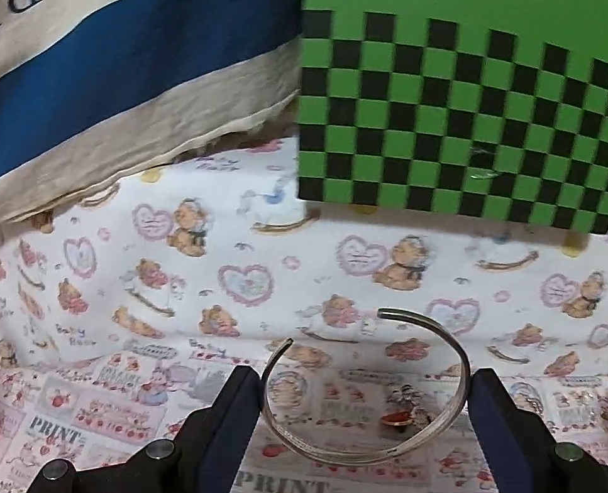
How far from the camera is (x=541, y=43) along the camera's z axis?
127 mm

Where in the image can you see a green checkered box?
(478,86)

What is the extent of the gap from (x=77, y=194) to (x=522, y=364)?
342mm

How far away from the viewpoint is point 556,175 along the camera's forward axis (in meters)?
0.16

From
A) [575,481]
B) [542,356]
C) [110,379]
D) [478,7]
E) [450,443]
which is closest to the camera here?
[575,481]

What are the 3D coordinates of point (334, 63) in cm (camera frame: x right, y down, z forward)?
(1.1, -7.9, 15.3)

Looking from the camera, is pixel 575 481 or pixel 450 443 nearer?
pixel 575 481

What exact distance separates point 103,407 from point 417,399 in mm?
227

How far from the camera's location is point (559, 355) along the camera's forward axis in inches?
9.30

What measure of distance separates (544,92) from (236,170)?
0.17 meters

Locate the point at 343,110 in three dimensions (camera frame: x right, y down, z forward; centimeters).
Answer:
(1.6, -6.1, 16.3)

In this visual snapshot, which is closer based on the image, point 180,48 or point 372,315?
point 180,48

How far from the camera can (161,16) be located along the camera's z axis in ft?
0.56

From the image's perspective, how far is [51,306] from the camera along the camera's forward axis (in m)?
0.28

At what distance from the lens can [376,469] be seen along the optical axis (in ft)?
0.64

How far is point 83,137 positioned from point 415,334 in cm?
24.5

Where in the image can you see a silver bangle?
[366, 388]

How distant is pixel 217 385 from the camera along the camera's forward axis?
0.849 ft

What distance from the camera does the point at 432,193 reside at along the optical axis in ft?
0.58

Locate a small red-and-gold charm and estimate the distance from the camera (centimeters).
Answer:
(401,415), 23.2 centimeters
